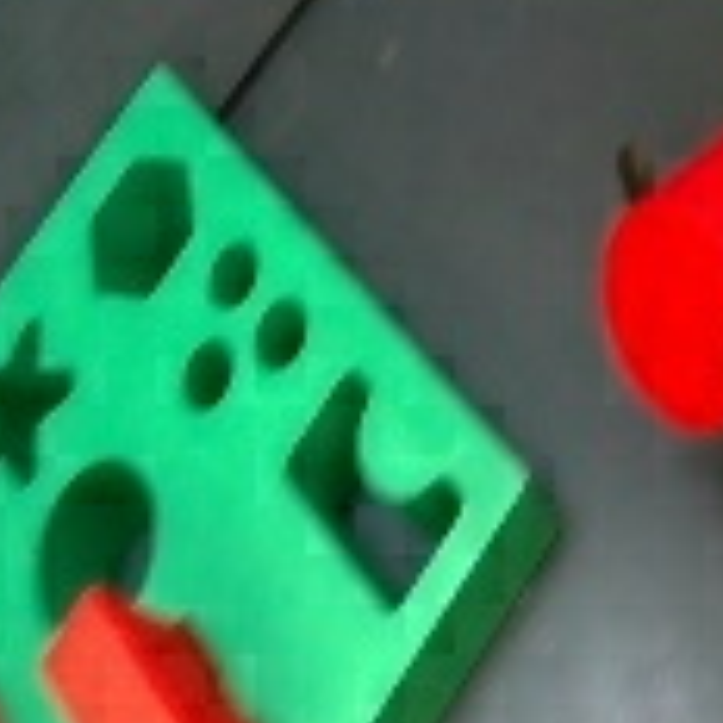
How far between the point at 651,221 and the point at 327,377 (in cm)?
15.0

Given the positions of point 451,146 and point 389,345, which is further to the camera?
point 451,146

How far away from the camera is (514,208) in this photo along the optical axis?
40.7cm

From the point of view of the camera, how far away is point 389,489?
13.31 inches

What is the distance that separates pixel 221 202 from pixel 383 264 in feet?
0.234

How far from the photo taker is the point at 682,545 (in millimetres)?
342

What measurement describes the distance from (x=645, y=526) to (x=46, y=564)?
22.9cm

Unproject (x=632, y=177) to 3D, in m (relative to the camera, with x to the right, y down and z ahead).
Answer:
(0.089, -0.045, 0.311)

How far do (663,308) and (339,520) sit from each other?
174 mm

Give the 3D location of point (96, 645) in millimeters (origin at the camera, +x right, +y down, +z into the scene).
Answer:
(-78, 64, 308)

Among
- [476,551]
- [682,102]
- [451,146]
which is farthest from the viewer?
[451,146]

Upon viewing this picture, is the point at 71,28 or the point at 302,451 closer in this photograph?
the point at 302,451

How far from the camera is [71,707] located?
1.001ft

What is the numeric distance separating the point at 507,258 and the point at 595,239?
0.037 m

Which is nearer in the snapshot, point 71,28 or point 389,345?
point 389,345

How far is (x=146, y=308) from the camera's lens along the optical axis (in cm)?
40.5

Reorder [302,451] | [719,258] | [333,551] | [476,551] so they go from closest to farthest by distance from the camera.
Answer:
1. [719,258]
2. [476,551]
3. [333,551]
4. [302,451]

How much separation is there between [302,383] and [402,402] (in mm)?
41

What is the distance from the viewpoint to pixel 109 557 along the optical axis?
1.393ft

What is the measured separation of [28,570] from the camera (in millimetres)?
392

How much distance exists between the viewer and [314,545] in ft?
1.131

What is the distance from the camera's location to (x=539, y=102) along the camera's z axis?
416mm

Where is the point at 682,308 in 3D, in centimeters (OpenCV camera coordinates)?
(8.3, -1.0, 24.3)
